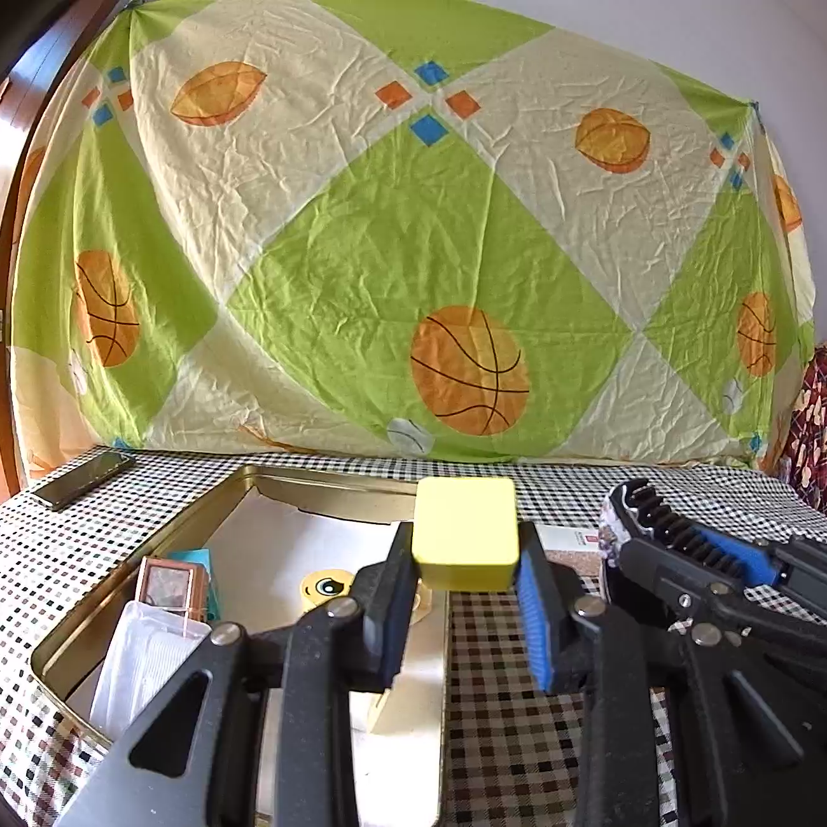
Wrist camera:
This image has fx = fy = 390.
Question: Jaw opening for the yellow block at x=464, y=521 (cm)? Tell me briefly.
Answer: Measured across, the yellow block at x=464, y=521 comes to 2.9 cm.

Question: Based on this photo, what's the distance between the shallow gold metal tray at x=308, y=492 and the yellow block at x=464, y=521 (cm)? Use a full sentence.
Answer: As the crow flies, the shallow gold metal tray at x=308, y=492 to the yellow block at x=464, y=521 is 26.5 cm.

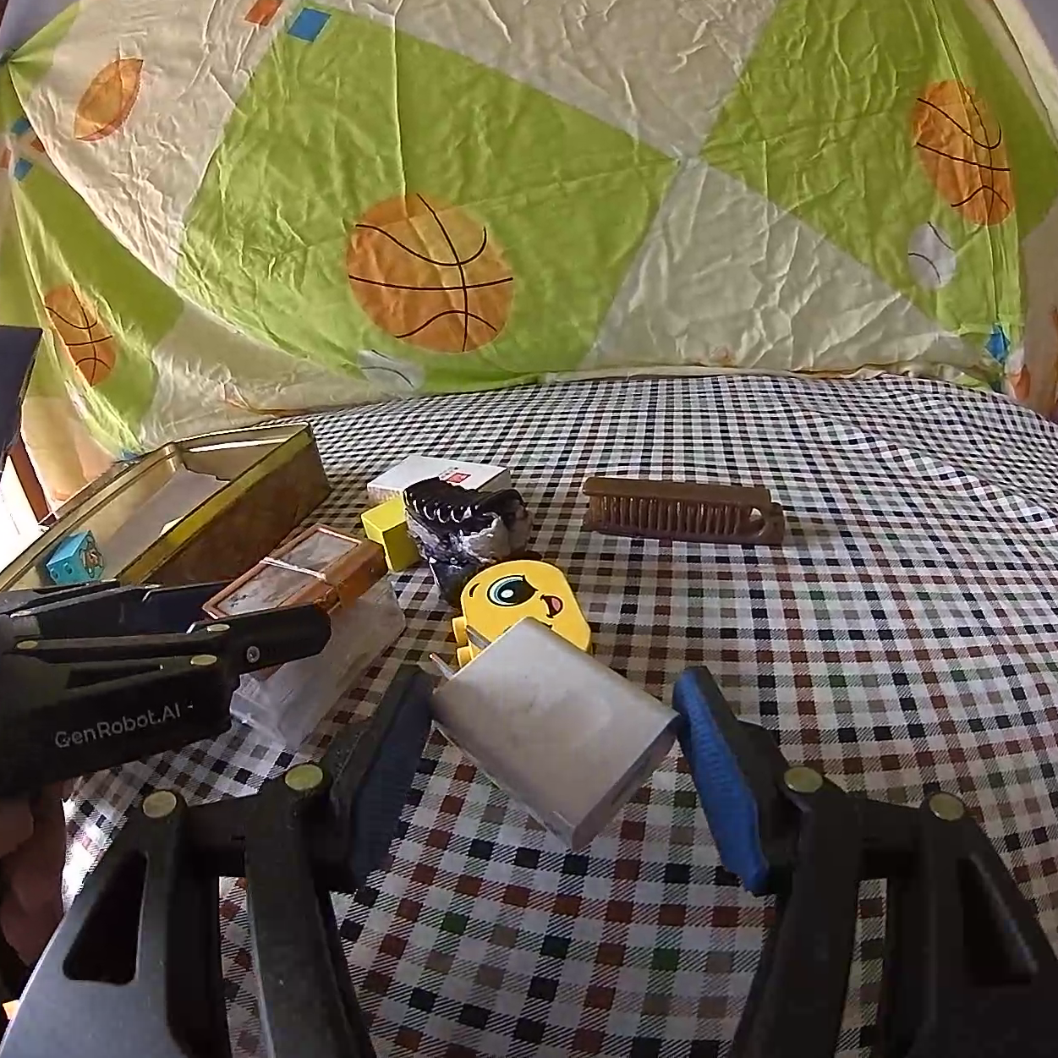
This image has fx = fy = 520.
Question: Jaw opening for the brown comb at x=626, y=506 (cm)? Tell me briefly.
Answer: Measured across, the brown comb at x=626, y=506 comes to 2.7 cm.

Question: Based on this photo, what's the distance between the brown comb at x=626, y=506 and the yellow face block at x=508, y=594 (cm)? Use a full sentence.
Answer: As the crow flies, the brown comb at x=626, y=506 to the yellow face block at x=508, y=594 is 9.2 cm.

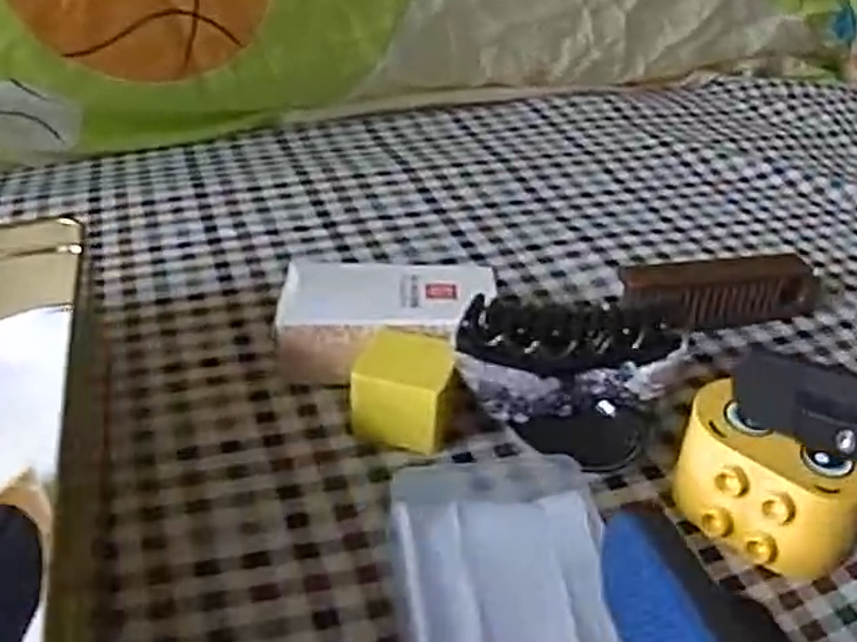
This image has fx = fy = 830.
Question: Jaw opening for the yellow cube at x=405, y=372 (cm)? Tell me briefly.
Answer: Measured across, the yellow cube at x=405, y=372 comes to 3.1 cm.

Question: Based on this photo, what's the distance between the yellow cube at x=405, y=372 and the brown comb at x=749, y=287 (cm)? Use a full sentence.
Answer: As the crow flies, the yellow cube at x=405, y=372 to the brown comb at x=749, y=287 is 15.7 cm.

